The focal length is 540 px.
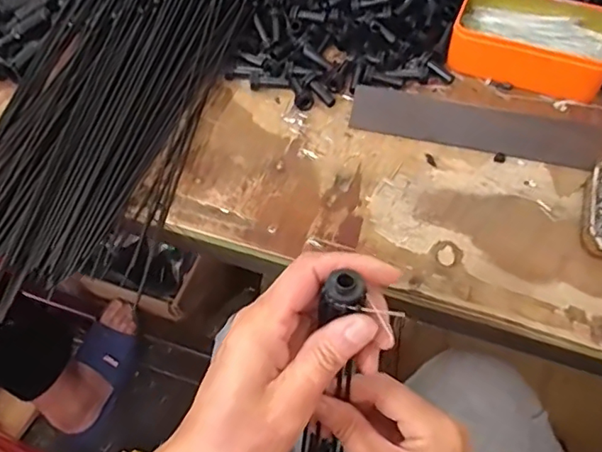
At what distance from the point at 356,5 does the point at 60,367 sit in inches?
27.16

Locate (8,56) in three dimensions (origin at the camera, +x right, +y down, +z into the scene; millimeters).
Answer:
(-294, -171, 561)

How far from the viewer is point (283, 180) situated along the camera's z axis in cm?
48.9

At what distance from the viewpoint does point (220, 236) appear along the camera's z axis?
46.5cm

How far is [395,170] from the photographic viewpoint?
19.05 inches

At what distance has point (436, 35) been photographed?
0.534 m

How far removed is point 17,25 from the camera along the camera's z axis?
58.1 cm

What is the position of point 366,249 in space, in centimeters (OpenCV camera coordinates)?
(5.5, 1.9, 44.7)

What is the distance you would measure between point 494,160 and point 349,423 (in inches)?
10.96

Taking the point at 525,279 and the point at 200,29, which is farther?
the point at 200,29

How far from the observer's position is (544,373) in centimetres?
104.7

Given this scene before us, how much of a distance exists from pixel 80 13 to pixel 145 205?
0.802ft

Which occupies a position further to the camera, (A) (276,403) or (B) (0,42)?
(B) (0,42)

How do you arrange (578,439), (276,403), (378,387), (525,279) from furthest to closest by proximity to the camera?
(578,439)
(525,279)
(378,387)
(276,403)

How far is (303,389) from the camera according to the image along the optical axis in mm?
256

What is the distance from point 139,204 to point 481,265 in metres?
0.298

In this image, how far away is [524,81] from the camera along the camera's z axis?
1.680 feet

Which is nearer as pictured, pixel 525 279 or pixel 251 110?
pixel 525 279

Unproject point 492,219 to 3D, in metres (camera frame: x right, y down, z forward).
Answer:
(0.162, -0.005, 0.455)

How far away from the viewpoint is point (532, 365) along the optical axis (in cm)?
103.3

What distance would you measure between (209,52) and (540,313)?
375 millimetres

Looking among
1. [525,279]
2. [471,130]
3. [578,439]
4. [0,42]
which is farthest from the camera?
[578,439]

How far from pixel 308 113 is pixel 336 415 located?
301 mm
